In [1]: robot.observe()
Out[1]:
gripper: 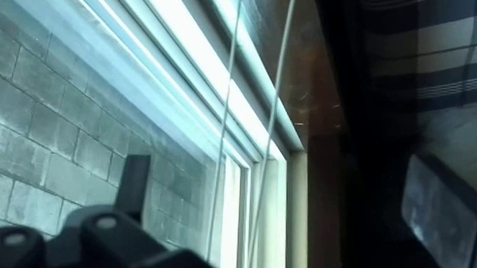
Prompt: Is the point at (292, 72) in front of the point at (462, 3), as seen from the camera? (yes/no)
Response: Yes.

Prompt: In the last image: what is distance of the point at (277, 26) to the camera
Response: Approximately 17.5 inches.

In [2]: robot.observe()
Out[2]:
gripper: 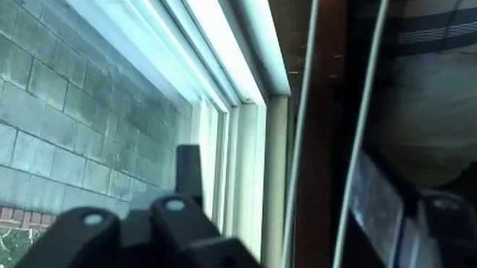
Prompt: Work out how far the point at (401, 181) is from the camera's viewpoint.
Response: Approximately 5.6 inches.

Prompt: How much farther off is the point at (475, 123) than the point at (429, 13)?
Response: Approximately 13.0 inches.

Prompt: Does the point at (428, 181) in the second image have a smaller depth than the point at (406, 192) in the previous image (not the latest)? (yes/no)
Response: No.

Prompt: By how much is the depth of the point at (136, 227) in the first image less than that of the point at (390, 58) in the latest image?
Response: 39.8 inches.

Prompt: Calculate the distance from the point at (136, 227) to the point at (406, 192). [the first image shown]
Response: Approximately 3.6 inches.

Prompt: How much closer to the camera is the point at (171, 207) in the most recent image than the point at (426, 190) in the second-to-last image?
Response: 1.4 inches.

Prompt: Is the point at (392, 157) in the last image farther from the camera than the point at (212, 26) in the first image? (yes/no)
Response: Yes.

